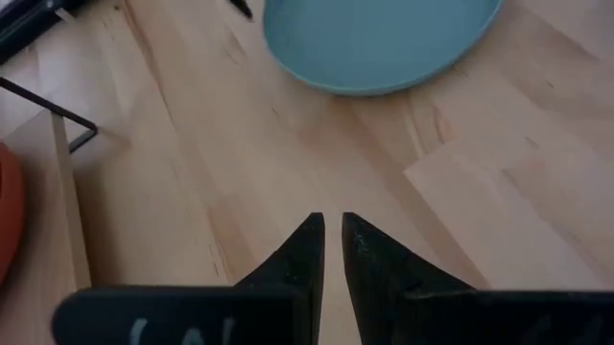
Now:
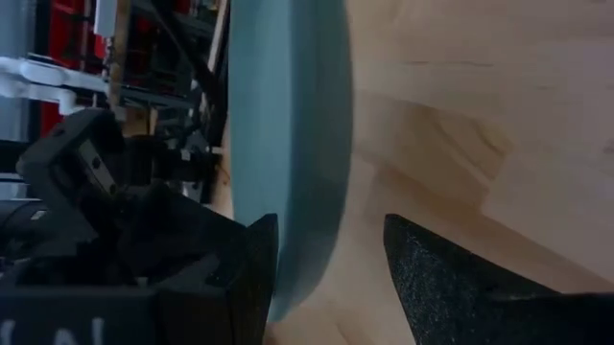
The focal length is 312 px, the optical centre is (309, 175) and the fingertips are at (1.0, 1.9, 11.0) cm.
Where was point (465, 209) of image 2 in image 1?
[394, 166]
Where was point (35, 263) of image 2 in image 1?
out of view
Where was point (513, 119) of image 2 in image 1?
[464, 121]
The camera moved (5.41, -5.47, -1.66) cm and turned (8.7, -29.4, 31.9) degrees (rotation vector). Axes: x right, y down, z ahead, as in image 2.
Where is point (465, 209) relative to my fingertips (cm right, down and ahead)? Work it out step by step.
Match in image 1: (394, 166)
Lens distortion: small
Corrected for the turn = (394, 166) rotated by (-8.7, 29.4, -31.9) degrees = (593, 105)
Parallax in x = 593 - 465 = 128 px
Pixels from centre = 593 - 309 = 284 px
Depth = (focal length * move right - pixels from centre * move ahead) / parallax = (312 * 5.41 - 284 * (-1.66)) / 128 = (1687.92 - (-471.44)) / 128 = 2159.36 / 128 = 16.9 cm
Right of the camera = (x - centre x) * depth / focal length = (465 - 309) * 16.9 / 312 = 8.4 cm
Down from the camera = (y - centre y) * depth / focal length = (209 - 175) * 16.9 / 312 = 1.8 cm
From the fingertips = (right, down, depth) - fingertips = (8.4, 1.8, 16.9) - (1.0, 1.9, 11.0) = (7.4, -0.1, 5.9) cm
Is that point where the fingertips would close? no
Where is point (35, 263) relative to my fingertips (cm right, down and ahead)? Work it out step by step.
Match in image 1: out of view, so can't triangulate
Estimated depth ≈ 16.9 cm
Right of the camera ≈ -15.0 cm
Down from the camera ≈ 4.8 cm
From the fingertips = (right, down, depth) - fingertips = (-15.0, 4.8, 16.9) - (1.0, 1.9, 11.0) = (-16.0, 2.9, 5.9) cm
Is that point where the fingertips would close? no
